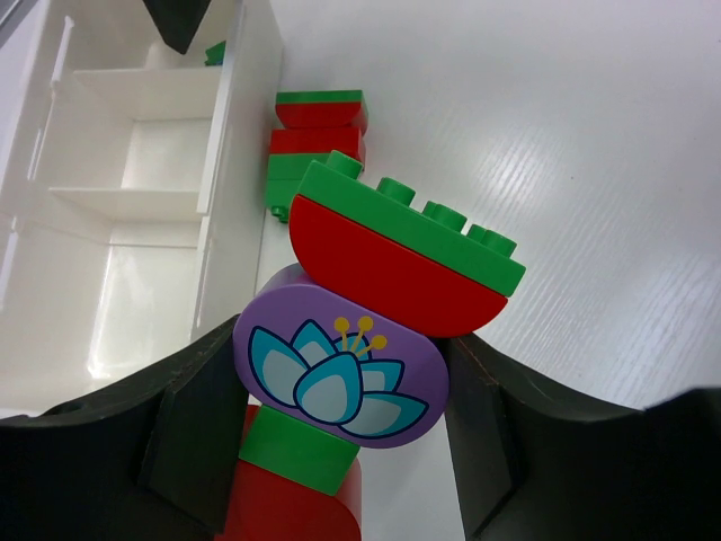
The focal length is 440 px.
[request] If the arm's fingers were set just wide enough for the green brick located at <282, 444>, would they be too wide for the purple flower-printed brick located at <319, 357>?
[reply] No
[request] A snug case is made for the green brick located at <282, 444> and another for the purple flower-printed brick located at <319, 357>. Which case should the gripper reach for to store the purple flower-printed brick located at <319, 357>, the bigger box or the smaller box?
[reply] The bigger box
